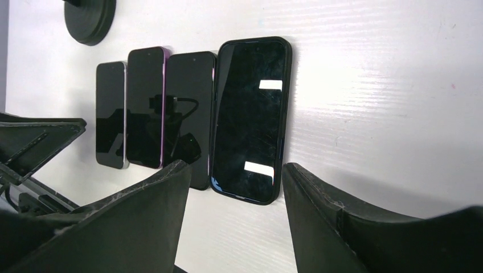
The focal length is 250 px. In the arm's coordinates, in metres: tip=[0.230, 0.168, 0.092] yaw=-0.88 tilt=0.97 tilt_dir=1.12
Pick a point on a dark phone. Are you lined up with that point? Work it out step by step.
Dark phone: pixel (252, 83)
Spot straight below the gripper: (281, 155)
Offset right in the image ≈ -0.028 m
Offset up in the image ≈ 0.065 m
Image right, in the arm's axes = (cos(yaw), sin(yaw)) = (cos(-0.88), sin(-0.88)) = (0.637, -0.771)
Image up, in the arm's axes = (-sin(yaw), cos(yaw)) = (0.771, 0.637)
Move = offset right × image right + offset up × image up = -0.028 × (0.637, -0.771) + 0.065 × (0.771, 0.637) = (0.032, 0.063) m
New position = tip + move = (0.230, 0.168) + (0.032, 0.063) = (0.262, 0.231) m
Length of the move = √(0.032² + 0.063²) = 0.071 m
Lined up (within 0.02 m)? 0.071 ≥ 0.02, so no
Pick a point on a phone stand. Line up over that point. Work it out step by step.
Phone stand: pixel (87, 13)
Spot straight below the gripper: (281, 155)
Offset right in the image ≈ -0.290 m
Offset up in the image ≈ 0.187 m
Image right, in the arm's axes = (cos(yaw), sin(yaw)) = (cos(-0.88), sin(-0.88)) = (0.637, -0.771)
Image up, in the arm's axes = (-sin(yaw), cos(yaw)) = (0.771, 0.637)
Move = offset right × image right + offset up × image up = -0.290 × (0.637, -0.771) + 0.187 × (0.771, 0.637) = (-0.041, 0.343) m
New position = tip + move = (0.230, 0.168) + (-0.041, 0.343) = (0.189, 0.511) m
Length of the move = √((-0.041)² + 0.343²) = 0.345 m
Lined up before moving (within 0.02 m)? 0.345 ≥ 0.02, so no
